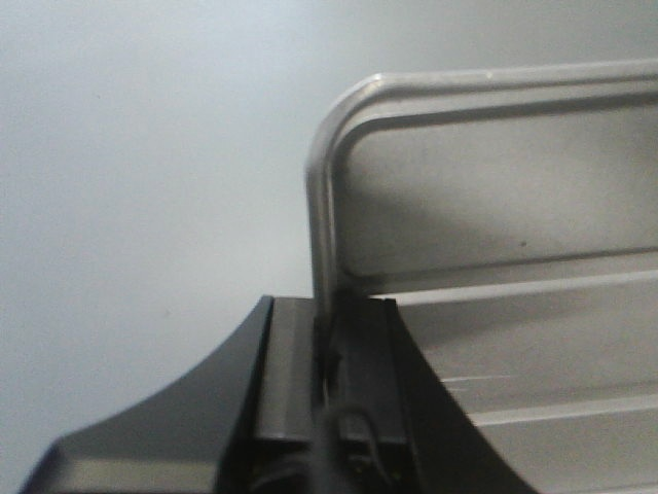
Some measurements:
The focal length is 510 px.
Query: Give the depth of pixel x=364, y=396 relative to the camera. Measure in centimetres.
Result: ~8.2 centimetres
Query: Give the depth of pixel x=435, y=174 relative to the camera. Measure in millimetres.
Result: ~122 millimetres
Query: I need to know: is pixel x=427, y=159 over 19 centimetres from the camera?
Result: nope
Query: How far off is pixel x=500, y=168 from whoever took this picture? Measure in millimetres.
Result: ~127 millimetres
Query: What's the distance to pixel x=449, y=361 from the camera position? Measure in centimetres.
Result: ~16.9 centimetres
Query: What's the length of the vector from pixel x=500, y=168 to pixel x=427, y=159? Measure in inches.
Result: ~0.8 inches
